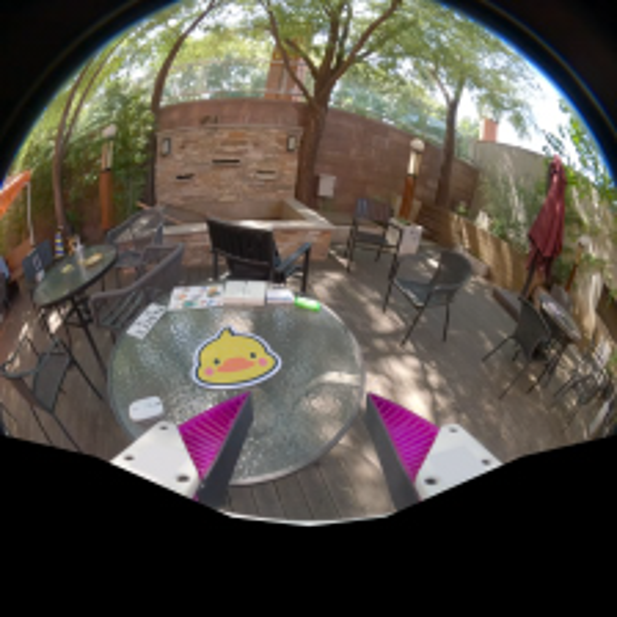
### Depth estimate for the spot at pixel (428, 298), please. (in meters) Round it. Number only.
1.6

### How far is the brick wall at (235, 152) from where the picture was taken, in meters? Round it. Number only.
3.4

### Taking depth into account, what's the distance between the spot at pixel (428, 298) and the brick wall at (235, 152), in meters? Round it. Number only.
3.8

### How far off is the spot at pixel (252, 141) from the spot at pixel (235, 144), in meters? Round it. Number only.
0.3

